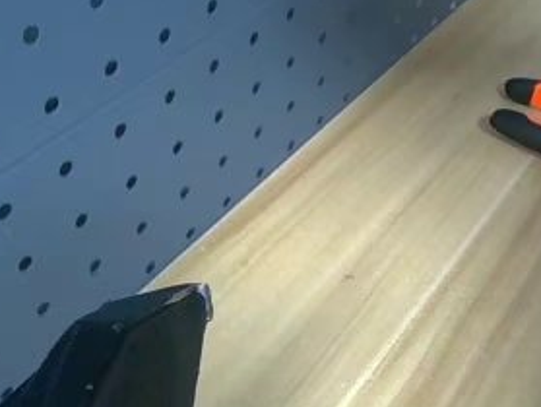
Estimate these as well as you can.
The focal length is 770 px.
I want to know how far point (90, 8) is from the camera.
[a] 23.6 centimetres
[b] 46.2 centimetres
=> [a]
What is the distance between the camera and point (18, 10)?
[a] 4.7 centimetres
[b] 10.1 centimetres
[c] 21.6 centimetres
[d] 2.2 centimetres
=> [c]
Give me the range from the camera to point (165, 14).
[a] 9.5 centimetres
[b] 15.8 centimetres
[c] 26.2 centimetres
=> [c]
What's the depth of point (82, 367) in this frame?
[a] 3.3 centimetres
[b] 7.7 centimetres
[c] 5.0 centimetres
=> [b]
